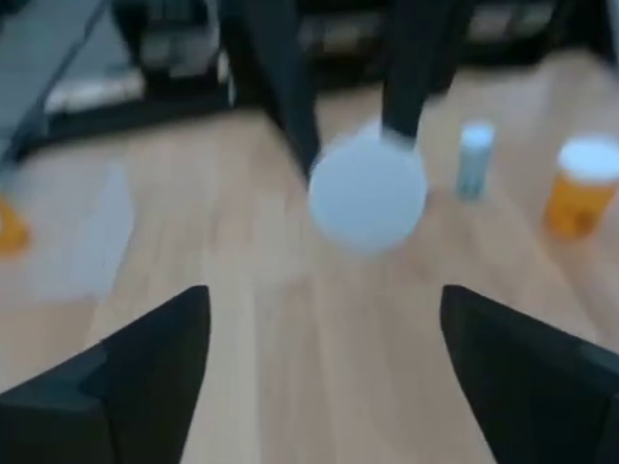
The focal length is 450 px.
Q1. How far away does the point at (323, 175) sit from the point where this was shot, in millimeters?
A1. approximately 101 millimeters

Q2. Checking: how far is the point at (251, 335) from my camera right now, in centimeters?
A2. approximately 34.1 centimeters

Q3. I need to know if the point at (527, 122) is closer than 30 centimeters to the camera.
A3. no

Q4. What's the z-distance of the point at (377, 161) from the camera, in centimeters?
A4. approximately 9.6 centimeters

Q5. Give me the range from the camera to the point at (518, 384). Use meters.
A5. approximately 0.079 meters

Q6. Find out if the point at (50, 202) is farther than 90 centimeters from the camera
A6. no

